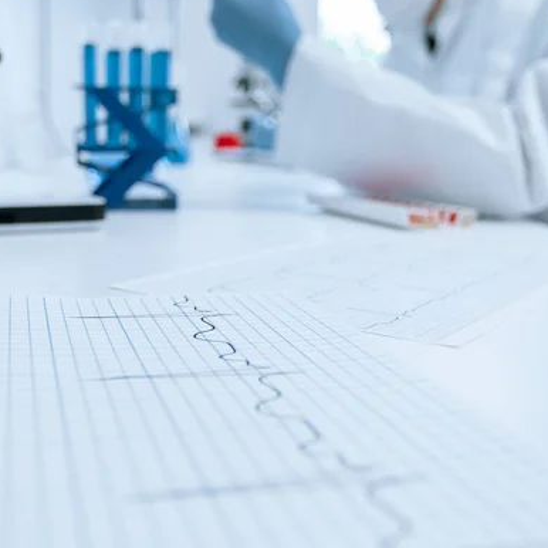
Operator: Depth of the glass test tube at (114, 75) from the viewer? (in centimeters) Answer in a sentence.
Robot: The distance between the camera and the glass test tube at (114, 75) comes out to 94.9 cm.
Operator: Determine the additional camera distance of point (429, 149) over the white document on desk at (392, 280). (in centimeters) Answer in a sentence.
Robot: The range offset of point (429, 149) beyond the white document on desk at (392, 280) is 21.7 cm.
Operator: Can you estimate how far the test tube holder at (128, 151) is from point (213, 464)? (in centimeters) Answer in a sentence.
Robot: From point (213, 464) to the test tube holder at (128, 151) it is 44.4 cm.
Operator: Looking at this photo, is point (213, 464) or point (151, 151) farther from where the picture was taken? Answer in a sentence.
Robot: Comparing how far point (213, 464) and point (151, 151) are from the camera, the farther is point (151, 151).
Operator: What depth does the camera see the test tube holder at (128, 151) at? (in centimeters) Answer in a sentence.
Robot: Measured from the camera, the test tube holder at (128, 151) is 79.7 cm away.
